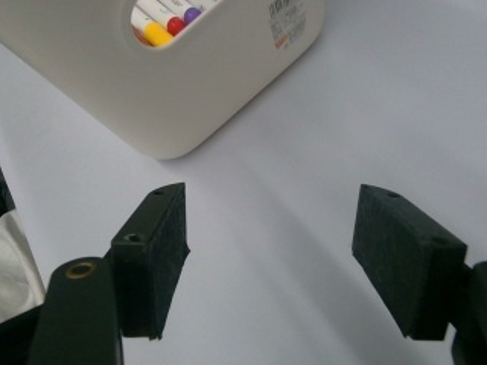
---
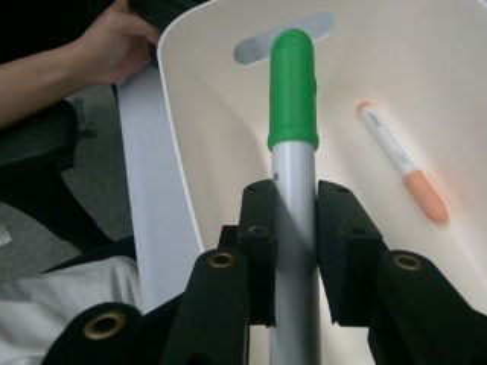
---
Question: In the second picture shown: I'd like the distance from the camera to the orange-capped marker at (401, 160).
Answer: Roughly 27.7 centimeters.

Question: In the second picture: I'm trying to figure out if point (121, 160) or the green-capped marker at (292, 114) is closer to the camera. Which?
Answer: The green-capped marker at (292, 114) is closer to the camera.

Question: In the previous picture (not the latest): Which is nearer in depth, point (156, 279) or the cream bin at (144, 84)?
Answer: point (156, 279)

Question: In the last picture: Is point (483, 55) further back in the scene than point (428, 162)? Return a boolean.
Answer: False

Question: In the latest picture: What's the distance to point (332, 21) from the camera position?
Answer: The depth is 27.2 centimeters.

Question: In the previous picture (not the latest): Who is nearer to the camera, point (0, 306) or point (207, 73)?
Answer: Going with point (207, 73).

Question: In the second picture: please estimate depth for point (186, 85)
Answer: It's 24.3 centimeters away.

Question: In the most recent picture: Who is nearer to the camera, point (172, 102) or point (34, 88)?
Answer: Point (172, 102) sits closer.

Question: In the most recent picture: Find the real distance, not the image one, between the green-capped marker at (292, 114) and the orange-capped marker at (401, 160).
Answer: About 20.0 centimeters, straight-line.

